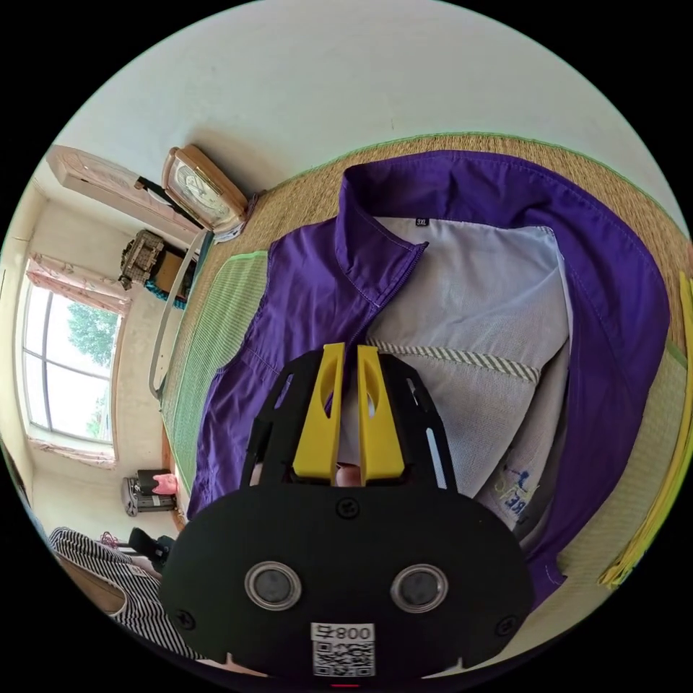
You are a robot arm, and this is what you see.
[request] So which is further, the surface at (292,271) or the surface at (481,217)?
[reply] the surface at (292,271)
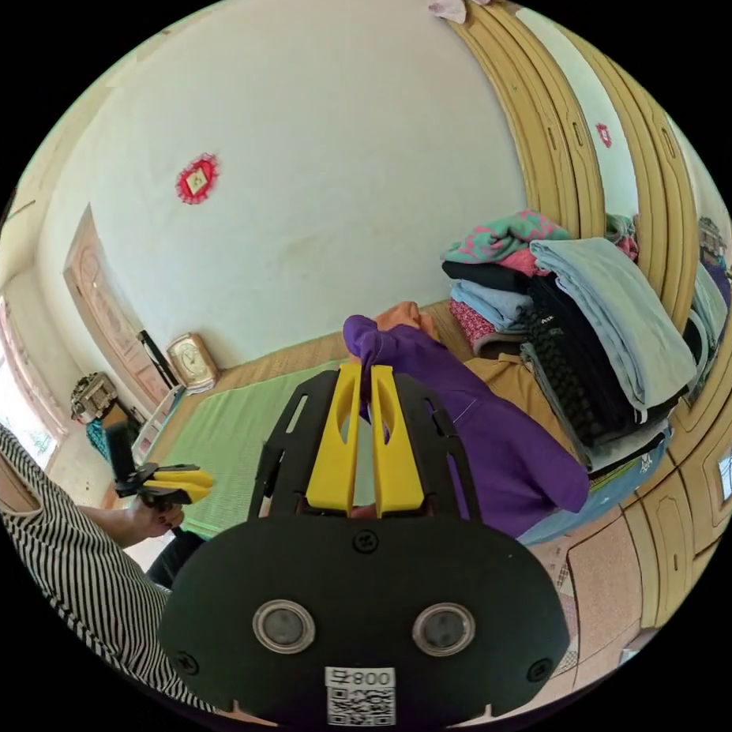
[request] So which is further, the surface at (289,238) or the surface at (299,296)?
[reply] the surface at (299,296)
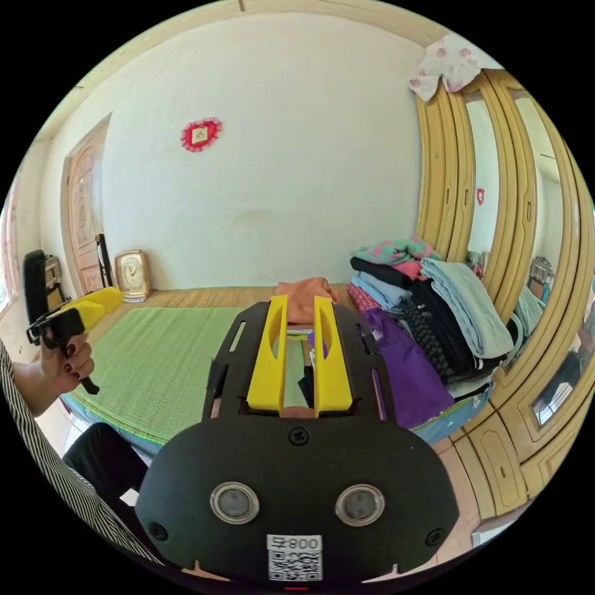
[request] So which is further, the surface at (297,242) or the surface at (199,393)?
[reply] the surface at (297,242)
